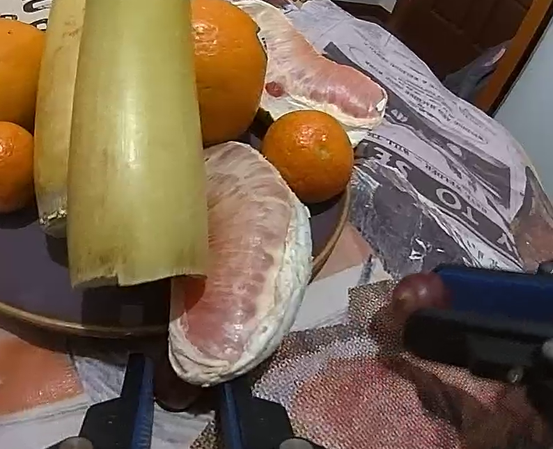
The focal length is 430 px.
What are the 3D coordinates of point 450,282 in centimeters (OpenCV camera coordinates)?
(6.3, 1.9, 14.4)

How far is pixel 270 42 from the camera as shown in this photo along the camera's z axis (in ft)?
0.69

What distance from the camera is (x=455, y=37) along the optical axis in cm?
188.6

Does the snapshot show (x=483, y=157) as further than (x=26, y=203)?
Yes

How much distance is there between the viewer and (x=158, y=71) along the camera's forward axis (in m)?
0.10

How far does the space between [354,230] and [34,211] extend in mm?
126

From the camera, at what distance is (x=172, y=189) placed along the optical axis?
9.3cm

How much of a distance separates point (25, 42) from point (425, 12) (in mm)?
2289

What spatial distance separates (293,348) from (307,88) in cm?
12.0

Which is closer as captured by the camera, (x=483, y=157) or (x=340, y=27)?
(x=483, y=157)

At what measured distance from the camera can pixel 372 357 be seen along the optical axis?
141 mm

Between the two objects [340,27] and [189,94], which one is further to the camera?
[340,27]

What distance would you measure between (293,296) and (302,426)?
40mm

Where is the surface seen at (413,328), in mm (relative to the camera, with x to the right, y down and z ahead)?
(43, 31, 126)

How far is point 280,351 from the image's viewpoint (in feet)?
0.44

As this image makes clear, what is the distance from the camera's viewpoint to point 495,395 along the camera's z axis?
14.3cm

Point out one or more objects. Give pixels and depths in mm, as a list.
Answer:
- pomelo wedge (244, 285): 110 mm

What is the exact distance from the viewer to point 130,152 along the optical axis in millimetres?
90
